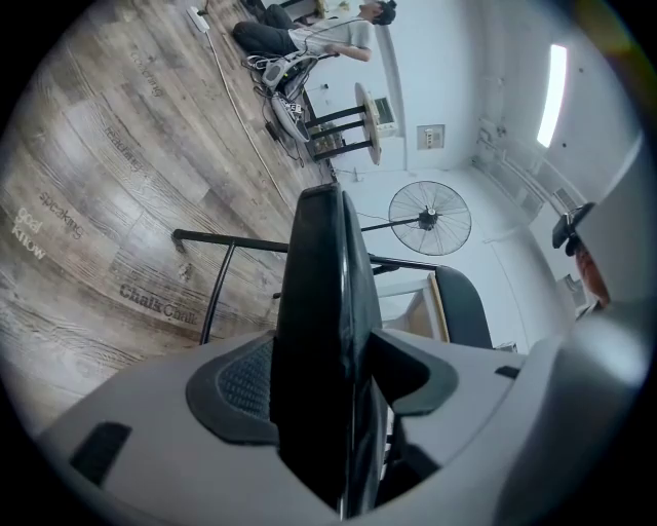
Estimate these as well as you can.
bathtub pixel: Not visible.
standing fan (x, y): (428, 218)
